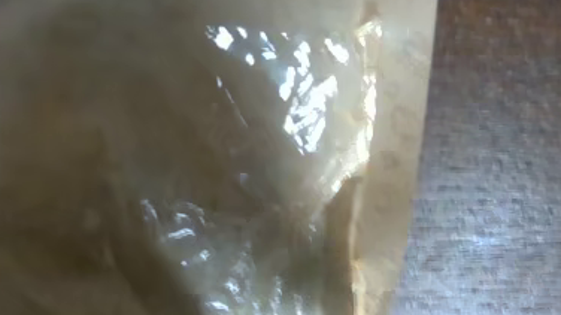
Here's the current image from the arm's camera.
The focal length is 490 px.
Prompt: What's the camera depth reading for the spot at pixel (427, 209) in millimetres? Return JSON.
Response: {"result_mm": 103}

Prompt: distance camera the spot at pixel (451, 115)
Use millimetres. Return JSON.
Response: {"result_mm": 95}

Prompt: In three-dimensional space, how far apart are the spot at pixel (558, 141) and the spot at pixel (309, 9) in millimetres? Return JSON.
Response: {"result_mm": 57}

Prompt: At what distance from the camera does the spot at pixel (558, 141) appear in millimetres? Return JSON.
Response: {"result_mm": 98}

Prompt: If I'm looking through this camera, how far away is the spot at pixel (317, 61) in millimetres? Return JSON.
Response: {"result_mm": 99}

